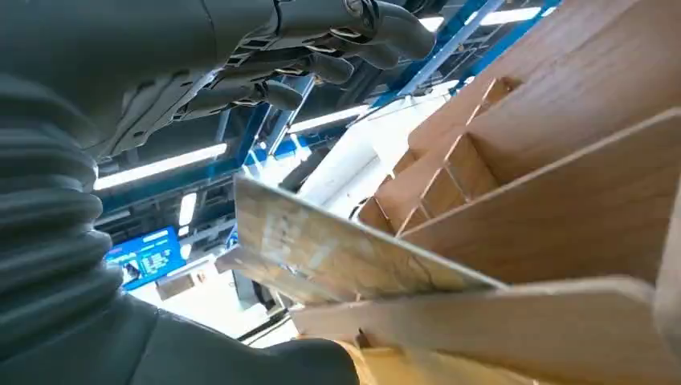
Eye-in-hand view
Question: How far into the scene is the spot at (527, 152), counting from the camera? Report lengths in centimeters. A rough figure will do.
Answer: 15 centimeters

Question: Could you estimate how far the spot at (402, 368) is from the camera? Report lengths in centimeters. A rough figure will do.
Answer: 11 centimeters

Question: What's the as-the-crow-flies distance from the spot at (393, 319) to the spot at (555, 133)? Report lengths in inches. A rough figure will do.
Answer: 4 inches

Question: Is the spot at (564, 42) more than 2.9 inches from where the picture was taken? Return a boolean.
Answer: true

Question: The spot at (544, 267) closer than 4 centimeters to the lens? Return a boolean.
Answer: false

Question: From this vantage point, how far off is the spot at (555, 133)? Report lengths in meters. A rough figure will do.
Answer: 0.14 meters

